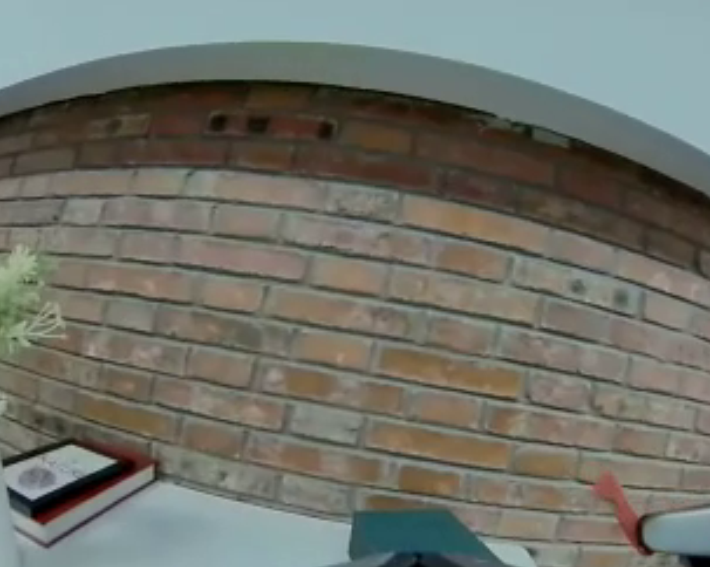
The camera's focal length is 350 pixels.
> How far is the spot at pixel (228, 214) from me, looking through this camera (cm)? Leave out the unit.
59.8
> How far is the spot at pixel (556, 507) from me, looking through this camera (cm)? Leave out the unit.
44.7
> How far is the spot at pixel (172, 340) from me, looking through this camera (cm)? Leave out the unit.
57.4
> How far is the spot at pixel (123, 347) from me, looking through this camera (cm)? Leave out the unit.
58.2
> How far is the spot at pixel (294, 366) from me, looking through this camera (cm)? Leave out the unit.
54.0
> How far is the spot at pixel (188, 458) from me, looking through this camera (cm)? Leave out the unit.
53.3
